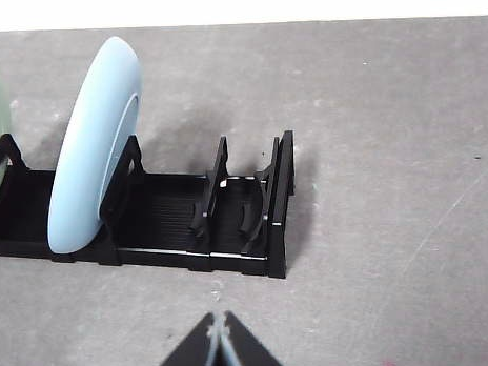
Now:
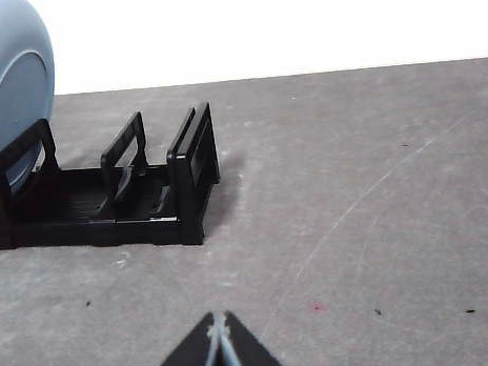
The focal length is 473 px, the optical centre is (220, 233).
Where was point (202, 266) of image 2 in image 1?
[288, 306]
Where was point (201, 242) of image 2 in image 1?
[284, 275]
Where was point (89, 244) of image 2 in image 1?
[185, 268]
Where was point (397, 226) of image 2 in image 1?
[462, 275]
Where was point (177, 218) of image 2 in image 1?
[266, 258]
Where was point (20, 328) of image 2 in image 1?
[146, 361]
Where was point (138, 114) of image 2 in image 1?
[223, 136]
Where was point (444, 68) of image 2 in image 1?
out of view
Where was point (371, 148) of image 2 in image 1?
[444, 159]
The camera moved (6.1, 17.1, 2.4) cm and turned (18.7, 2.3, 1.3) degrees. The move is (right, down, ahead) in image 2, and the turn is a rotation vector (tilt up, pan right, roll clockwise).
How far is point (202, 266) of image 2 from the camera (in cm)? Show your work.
In image 1: (288, 306)
Lens distortion: small
Corrected for the turn = (288, 306) rotated by (-18.7, -2.3, -1.3) degrees = (279, 476)
Disparity in y = 476 - 266 = 210 px
Pixels from centre = 476 - 233 = 243 px
Depth = (focal length * move down - pixels from centre * move ahead) / disparity = (473 * 17.1 - 243 * 2.4) / 210 = (8088.3 - 583.2) / 210 = 7505.1 / 210 = 35.7 cm
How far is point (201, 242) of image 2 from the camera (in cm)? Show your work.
In image 1: (284, 275)
Lens distortion: small
Corrected for the turn = (284, 275) rotated by (-18.7, -2.3, -1.3) degrees = (272, 439)
Disparity in y = 439 - 242 = 197 px
Pixels from centre = 439 - 233 = 206 px
Depth = (focal length * move down - pixels from centre * move ahead) / disparity = (473 * 17.1 - 206 * 2.4) / 197 = (8088.3 - 494.4) / 197 = 7593.9 / 197 = 38.5 cm
